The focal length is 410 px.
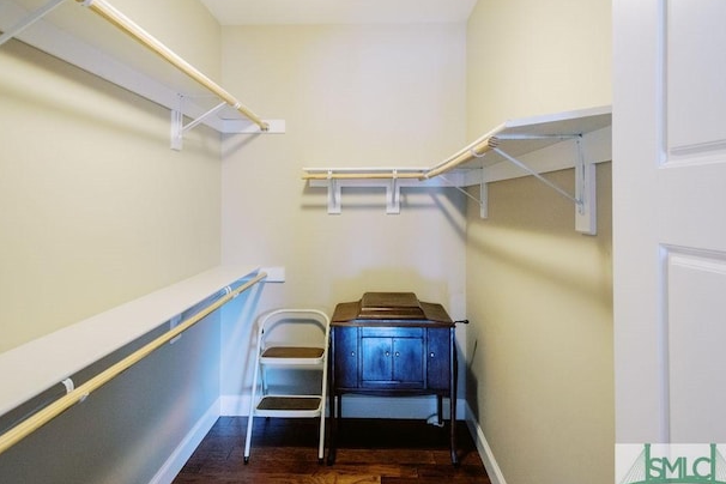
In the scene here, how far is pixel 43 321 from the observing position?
1.17 m

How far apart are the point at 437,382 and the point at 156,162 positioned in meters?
1.71

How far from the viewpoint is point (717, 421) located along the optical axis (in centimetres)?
56

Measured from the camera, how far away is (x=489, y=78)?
6.57 feet

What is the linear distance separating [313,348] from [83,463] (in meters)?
1.31

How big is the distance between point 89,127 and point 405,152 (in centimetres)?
165

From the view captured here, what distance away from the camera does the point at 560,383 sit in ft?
4.19

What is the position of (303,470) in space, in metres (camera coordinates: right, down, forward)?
(-0.30, 1.14, 2.03)

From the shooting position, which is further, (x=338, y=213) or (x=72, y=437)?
(x=338, y=213)

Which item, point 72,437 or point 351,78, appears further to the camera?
point 351,78

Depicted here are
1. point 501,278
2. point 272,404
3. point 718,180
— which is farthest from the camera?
point 272,404

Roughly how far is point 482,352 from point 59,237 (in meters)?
1.94

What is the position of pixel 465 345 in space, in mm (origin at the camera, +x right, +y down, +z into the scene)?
(635, 642, 2520)

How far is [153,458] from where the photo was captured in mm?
1797

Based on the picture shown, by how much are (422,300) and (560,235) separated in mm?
1329

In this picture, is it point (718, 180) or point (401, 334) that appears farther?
point (401, 334)

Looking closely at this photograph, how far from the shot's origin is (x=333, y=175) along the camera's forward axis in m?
2.30

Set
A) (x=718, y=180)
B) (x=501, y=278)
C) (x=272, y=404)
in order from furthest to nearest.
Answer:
1. (x=272, y=404)
2. (x=501, y=278)
3. (x=718, y=180)

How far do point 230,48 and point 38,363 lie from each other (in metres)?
2.13

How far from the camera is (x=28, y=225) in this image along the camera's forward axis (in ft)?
3.66

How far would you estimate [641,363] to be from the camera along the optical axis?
27.7 inches

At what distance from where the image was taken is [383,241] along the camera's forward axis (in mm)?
2518

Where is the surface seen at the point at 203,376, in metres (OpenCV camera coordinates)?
(-0.92, 0.77, 2.33)
